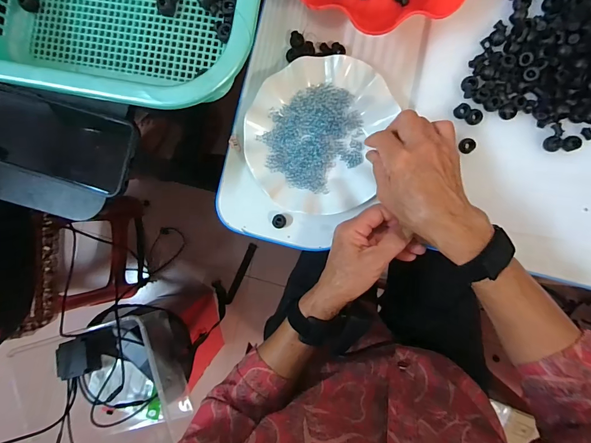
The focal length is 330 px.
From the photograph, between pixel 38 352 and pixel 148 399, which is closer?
pixel 38 352

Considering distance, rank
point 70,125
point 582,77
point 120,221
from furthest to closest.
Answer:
point 120,221 > point 70,125 > point 582,77

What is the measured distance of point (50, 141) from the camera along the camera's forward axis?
1.313ft

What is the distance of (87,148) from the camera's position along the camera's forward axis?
44.6 centimetres

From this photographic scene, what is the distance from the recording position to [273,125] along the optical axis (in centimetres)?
41.2

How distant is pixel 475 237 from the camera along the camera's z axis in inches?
12.42

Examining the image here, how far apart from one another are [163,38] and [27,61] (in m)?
0.145

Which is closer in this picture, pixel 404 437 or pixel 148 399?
pixel 404 437

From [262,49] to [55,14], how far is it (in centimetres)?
22.5

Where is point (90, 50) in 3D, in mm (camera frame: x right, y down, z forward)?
(-211, -176, 332)

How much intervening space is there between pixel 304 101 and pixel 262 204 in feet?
0.451

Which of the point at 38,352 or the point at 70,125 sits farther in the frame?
the point at 38,352

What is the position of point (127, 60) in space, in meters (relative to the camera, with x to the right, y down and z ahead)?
(-0.170, -0.162, 0.328)

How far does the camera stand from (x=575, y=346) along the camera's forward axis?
0.302m

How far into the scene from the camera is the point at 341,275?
0.359 metres

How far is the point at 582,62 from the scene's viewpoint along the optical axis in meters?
0.367

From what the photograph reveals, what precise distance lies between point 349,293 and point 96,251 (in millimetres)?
1077

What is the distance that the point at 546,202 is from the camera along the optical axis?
41.2cm

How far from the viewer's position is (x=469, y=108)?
39.4 centimetres

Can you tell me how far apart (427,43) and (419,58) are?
0.019 meters

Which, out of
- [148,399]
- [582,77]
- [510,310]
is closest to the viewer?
[510,310]

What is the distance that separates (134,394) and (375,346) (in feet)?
2.021

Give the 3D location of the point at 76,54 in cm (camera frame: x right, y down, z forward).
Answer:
(-22.5, -17.2, 33.1)
